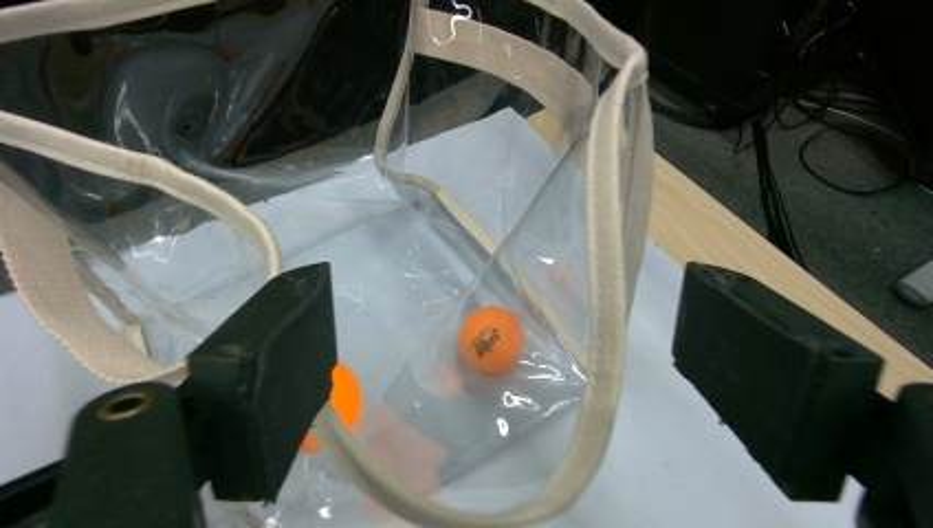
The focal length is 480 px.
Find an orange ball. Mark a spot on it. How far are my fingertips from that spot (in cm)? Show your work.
Where the fingertips would meet: pixel (503, 291), depth ≈ 11.2 cm
Orange ball: pixel (491, 331), depth ≈ 27.9 cm
Ahead = object depth − fingertip depth = 27.9 − 11.2 = 16.7 cm
Right of the fingertips ≈ 0.6 cm
Down from the fingertips ≈ 3.3 cm
Total distance = √(ahead² + right² + down²) = √(16.7² + 0.6² + 3.3²) = 17.0 cm
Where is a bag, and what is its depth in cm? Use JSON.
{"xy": [403, 141], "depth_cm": 33.7}
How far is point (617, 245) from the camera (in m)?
0.130
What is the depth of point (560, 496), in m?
0.111
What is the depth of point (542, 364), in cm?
30.6
